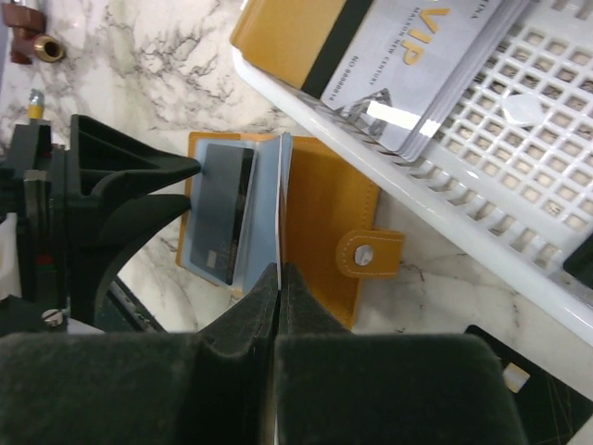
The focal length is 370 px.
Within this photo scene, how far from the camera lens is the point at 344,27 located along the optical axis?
0.18 m

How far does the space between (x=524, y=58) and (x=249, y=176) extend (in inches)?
5.83

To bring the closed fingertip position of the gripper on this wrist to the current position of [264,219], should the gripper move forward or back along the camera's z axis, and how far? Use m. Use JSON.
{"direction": "forward", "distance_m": 0.060}

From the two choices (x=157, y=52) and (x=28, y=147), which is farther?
(x=157, y=52)

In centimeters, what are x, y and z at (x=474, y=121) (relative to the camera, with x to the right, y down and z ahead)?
(8.0, -4.6, 16.4)

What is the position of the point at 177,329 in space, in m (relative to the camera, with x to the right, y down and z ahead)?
(-0.099, 0.085, 0.294)

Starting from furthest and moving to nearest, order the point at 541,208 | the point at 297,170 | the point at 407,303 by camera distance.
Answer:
the point at 297,170
the point at 407,303
the point at 541,208

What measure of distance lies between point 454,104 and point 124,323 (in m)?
0.33

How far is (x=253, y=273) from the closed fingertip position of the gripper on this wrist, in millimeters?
75

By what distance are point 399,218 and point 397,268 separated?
2.6cm

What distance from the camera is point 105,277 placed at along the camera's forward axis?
0.19 meters

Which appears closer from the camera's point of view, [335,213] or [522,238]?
[522,238]

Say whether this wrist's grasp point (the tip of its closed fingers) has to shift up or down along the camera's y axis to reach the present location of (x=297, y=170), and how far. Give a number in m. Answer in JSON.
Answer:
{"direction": "up", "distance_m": 0.051}

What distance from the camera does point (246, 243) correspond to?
223 millimetres

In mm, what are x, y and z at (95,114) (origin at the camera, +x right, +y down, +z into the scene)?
(-202, -109, 359)

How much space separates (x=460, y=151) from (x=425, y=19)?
6.1 cm

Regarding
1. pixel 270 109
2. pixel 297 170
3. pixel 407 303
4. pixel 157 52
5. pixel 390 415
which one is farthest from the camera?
pixel 157 52

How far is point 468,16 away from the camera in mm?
152

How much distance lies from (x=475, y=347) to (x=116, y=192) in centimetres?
18.2

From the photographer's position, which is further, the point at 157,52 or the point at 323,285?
the point at 157,52

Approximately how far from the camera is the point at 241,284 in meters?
0.23

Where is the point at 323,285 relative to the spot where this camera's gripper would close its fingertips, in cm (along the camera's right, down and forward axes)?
(2.0, 1.4, 5.2)

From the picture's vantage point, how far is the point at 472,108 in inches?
6.31

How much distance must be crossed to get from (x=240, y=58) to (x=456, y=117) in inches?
4.41

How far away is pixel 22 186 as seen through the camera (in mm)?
139

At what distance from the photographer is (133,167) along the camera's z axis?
0.22 meters

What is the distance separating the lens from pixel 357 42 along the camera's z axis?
0.600 feet
